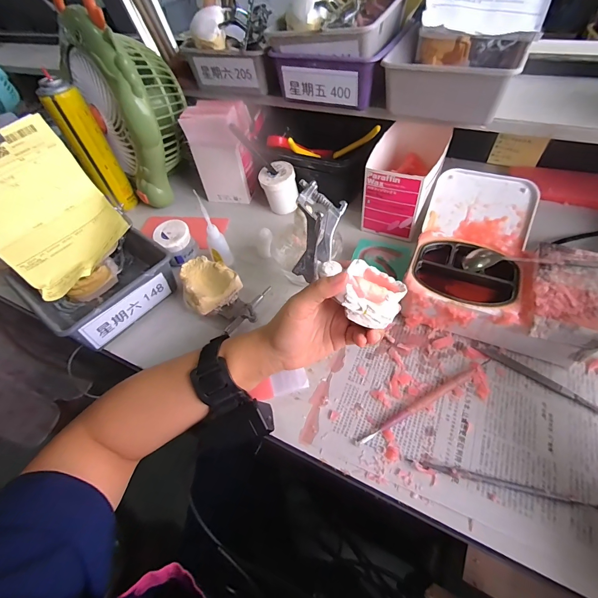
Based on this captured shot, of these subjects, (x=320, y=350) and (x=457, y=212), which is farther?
(x=457, y=212)

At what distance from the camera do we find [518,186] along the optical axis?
429 millimetres

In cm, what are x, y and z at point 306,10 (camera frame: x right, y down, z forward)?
(1.0, -36.9, 41.6)

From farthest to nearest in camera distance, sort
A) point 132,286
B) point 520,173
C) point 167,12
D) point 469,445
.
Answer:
1. point 167,12
2. point 520,173
3. point 132,286
4. point 469,445

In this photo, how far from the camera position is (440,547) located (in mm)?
391

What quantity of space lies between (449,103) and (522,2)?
14.6 cm

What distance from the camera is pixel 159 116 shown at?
0.517 metres

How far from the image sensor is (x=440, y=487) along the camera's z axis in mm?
293

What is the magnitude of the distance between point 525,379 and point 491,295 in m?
0.096

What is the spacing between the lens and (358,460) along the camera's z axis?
0.313m

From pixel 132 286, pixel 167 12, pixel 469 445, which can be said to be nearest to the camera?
pixel 469 445

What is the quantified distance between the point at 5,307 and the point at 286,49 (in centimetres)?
79.6

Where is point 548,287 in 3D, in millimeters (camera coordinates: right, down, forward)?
(258, -12, 336)

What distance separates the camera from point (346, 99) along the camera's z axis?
0.461 m

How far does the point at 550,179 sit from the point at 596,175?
7.3cm

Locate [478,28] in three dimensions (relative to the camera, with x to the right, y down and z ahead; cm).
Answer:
(22.2, -33.5, 40.2)

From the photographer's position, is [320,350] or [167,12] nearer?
[320,350]

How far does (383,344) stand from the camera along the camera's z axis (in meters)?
0.385

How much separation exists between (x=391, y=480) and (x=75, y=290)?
1.476 ft

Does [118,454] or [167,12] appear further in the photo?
[167,12]

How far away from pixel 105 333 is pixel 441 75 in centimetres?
51.4

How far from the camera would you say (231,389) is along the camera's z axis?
1.041 ft

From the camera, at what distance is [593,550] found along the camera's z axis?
25.9cm
